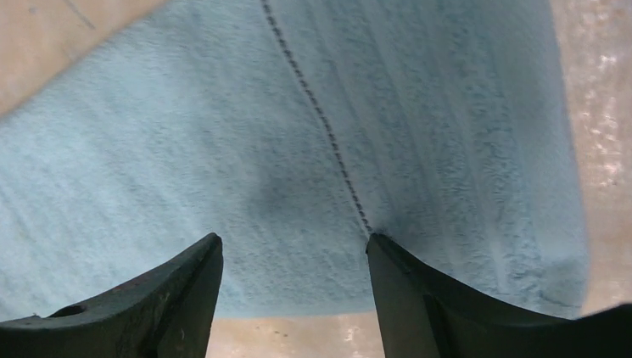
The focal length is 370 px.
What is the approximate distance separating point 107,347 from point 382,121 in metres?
0.106

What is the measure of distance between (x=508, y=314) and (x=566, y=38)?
0.080m

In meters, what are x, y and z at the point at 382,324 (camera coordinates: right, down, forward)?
(0.023, 0.051, 0.126)

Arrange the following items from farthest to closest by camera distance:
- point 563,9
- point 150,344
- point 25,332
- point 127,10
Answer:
point 127,10, point 563,9, point 150,344, point 25,332

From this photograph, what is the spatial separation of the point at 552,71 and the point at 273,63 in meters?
0.091

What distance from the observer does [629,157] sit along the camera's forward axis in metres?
0.109

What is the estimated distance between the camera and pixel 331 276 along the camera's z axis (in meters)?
0.172

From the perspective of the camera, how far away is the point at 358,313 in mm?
176

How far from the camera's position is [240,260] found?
0.628ft

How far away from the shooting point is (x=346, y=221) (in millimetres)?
157

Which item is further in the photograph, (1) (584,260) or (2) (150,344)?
(1) (584,260)

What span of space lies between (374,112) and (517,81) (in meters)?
0.045

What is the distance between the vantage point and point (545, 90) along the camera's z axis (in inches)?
4.35

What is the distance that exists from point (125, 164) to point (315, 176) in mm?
111

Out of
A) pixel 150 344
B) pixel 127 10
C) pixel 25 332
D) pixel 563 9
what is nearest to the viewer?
pixel 25 332

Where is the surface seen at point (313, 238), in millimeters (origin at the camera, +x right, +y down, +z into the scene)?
(-1, 27, 167)

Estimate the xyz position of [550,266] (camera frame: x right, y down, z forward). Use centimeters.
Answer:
(8.4, 3.2, 13.1)

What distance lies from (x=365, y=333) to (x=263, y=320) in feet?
0.198

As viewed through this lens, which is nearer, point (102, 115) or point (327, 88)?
point (327, 88)

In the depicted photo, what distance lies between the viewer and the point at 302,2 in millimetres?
126

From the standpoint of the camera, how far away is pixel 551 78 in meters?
0.109

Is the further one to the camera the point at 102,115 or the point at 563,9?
the point at 102,115

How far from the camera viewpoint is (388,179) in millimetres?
141
